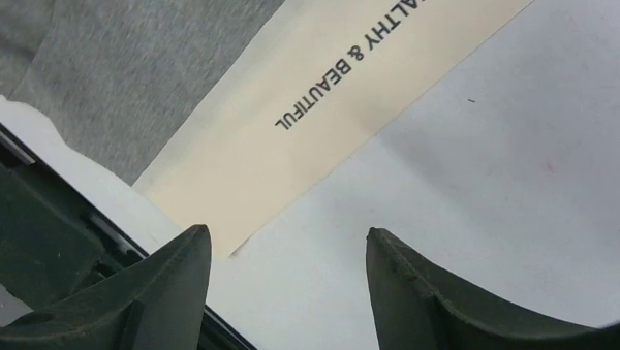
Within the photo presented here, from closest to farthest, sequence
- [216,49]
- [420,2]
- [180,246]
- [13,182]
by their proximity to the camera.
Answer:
[180,246] → [420,2] → [216,49] → [13,182]

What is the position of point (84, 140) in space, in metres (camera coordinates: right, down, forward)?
(-0.142, -0.021, 0.277)

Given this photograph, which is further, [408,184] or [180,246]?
[408,184]

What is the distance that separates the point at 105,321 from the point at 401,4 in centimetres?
17.0

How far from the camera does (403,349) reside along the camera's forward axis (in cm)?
9.9

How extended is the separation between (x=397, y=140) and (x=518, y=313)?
0.482 feet

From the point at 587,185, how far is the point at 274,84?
15.2 centimetres

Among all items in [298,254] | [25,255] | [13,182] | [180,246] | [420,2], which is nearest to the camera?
[180,246]

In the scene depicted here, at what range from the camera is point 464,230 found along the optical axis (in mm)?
231

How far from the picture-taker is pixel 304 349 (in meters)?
0.308

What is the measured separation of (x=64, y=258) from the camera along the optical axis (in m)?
0.337

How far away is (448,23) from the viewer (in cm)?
18.9

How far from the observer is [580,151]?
197 millimetres

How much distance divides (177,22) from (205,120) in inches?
2.06

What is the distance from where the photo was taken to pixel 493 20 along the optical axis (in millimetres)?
184

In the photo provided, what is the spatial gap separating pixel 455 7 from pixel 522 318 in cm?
14.7

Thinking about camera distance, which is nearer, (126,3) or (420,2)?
(420,2)

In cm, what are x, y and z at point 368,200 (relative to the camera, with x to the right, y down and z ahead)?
(3.1, 1.4, 23.9)

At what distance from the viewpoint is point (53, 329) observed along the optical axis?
2.45 inches

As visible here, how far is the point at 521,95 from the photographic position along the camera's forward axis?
19.4 cm

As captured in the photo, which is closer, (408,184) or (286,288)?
(408,184)

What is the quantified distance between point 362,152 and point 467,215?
0.201 feet

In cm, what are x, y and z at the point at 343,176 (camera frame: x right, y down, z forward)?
(1.7, 0.1, 23.6)
